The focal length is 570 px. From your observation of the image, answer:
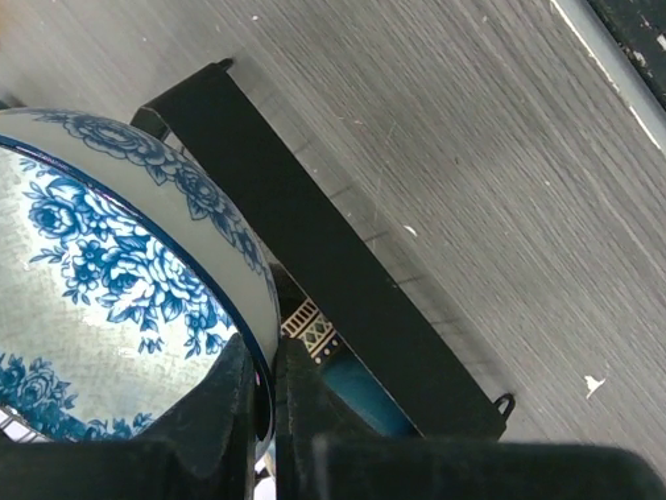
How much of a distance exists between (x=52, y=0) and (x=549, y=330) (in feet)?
1.361

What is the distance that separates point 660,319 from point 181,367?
0.217 m

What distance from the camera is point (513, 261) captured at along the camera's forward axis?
30.3cm

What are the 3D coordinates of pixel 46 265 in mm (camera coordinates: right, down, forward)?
(-92, 5, 174)

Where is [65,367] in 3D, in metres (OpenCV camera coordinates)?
(-0.089, 0.039, 0.180)

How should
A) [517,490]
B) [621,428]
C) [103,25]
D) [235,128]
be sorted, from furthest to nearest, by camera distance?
[103,25], [621,428], [235,128], [517,490]

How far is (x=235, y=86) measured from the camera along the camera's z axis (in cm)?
32.4

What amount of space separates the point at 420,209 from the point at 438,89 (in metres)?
0.074

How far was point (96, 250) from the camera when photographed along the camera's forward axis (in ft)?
0.568

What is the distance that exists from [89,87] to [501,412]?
40.8 cm

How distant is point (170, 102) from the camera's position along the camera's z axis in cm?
29.3

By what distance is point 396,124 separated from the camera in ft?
0.958

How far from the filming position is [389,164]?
31.1 cm

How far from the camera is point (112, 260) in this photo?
17.5cm

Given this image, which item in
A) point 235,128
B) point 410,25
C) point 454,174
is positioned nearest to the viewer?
point 410,25

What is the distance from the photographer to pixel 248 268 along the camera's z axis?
0.388 feet

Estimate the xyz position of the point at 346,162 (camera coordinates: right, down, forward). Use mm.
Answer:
(7, -50, 333)

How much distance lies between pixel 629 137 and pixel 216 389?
0.649 ft

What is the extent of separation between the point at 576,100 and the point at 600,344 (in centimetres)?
13.5

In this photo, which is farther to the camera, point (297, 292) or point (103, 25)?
point (103, 25)

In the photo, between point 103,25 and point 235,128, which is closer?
point 235,128

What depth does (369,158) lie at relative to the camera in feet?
1.046

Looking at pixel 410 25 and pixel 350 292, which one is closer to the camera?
pixel 410 25
